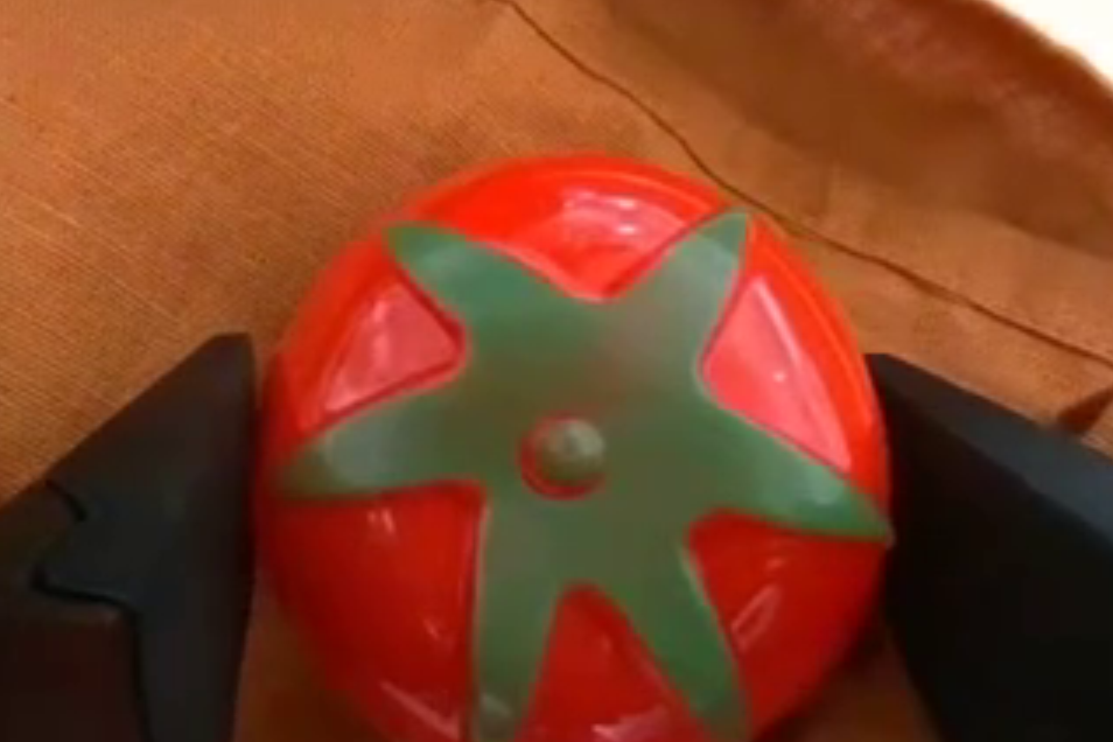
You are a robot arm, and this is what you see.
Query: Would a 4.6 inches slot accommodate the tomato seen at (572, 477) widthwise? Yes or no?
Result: yes
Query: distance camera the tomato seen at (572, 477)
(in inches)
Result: It's about 3.3 inches away.
